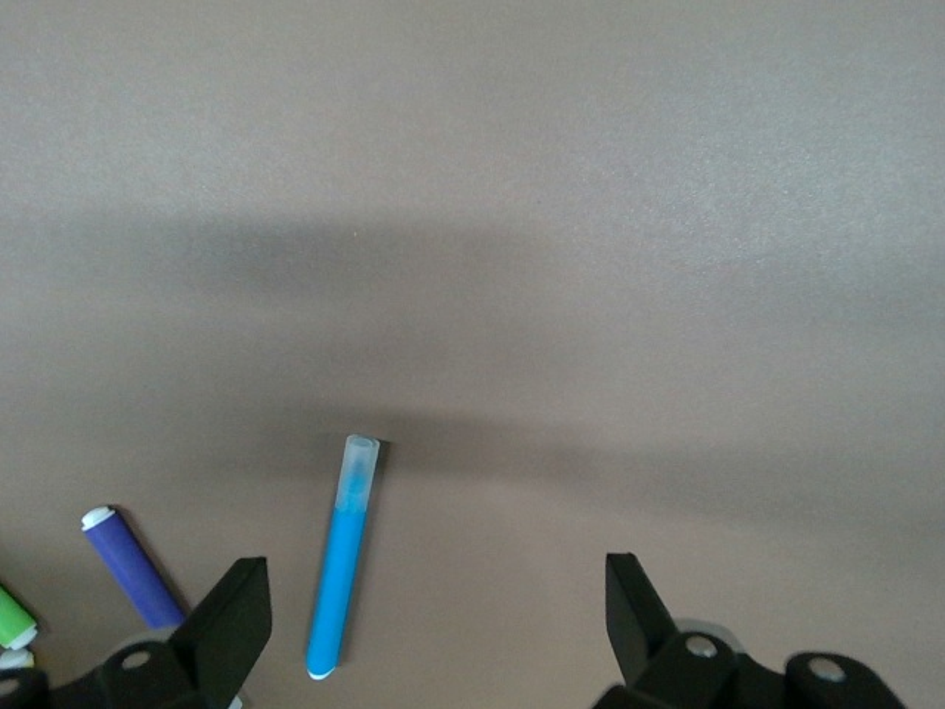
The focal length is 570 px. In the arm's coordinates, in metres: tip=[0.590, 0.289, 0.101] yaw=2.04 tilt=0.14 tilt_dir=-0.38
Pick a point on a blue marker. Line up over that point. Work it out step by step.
Blue marker: at (359, 461)
Spot straight below the gripper: (473, 441)
Gap right in the image ≈ -0.052 m
Gap up in the image ≈ -0.007 m
Image right, in the arm's axes = (cos(yaw), sin(yaw)) = (cos(2.04), sin(2.04)) = (-0.452, 0.892)
Image up, in the arm's axes = (-sin(yaw), cos(yaw)) = (-0.892, -0.452)
Move = gap right × image right + gap up × image up = -0.052 × (-0.452, 0.892) + (-0.007) × (-0.892, -0.452) = (0.030, -0.043) m
New position = tip + move = (0.590, 0.289) + (0.030, -0.043) = (0.620, 0.246) m
Length of the move = √(0.030² + (-0.043)²) = 0.052 m
Already lined up (within 0.02 m)? 0.052 ≥ 0.02, so no
